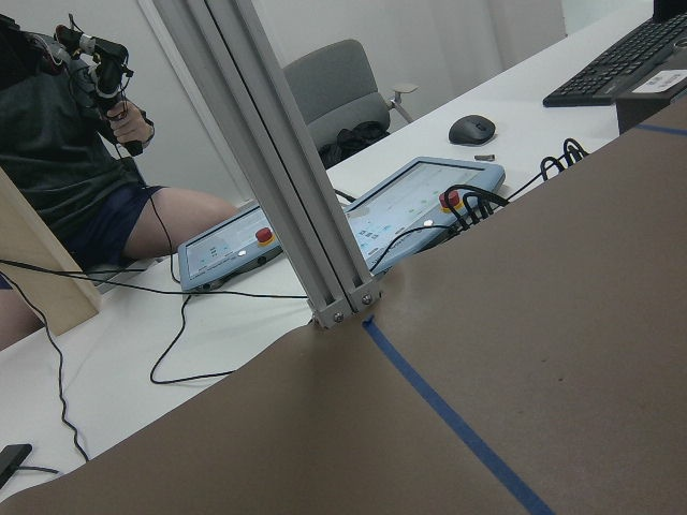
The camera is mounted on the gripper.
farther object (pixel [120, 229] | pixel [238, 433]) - pixel [120, 229]
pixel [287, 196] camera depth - 41.4 cm
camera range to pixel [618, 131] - 77.4 cm
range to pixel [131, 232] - 109.4 cm
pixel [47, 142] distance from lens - 102.6 cm
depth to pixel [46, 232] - 91.8 cm
